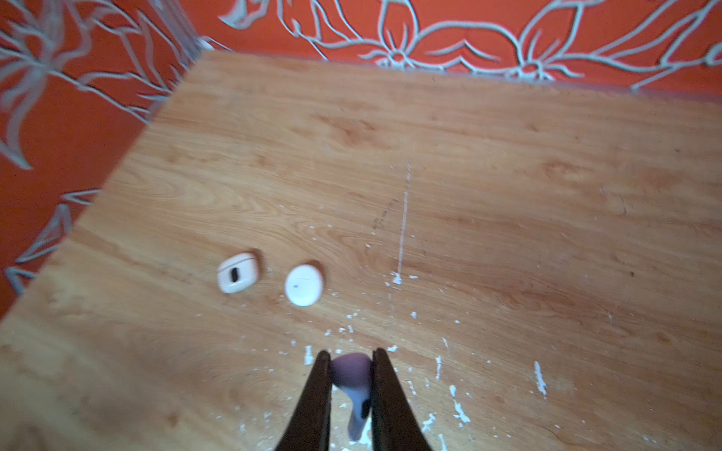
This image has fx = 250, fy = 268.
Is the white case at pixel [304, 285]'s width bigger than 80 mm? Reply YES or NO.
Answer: NO.
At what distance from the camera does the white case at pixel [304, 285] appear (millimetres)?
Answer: 323
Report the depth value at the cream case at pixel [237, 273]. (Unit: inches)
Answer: 13.4
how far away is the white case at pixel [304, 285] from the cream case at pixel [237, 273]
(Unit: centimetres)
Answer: 9.5
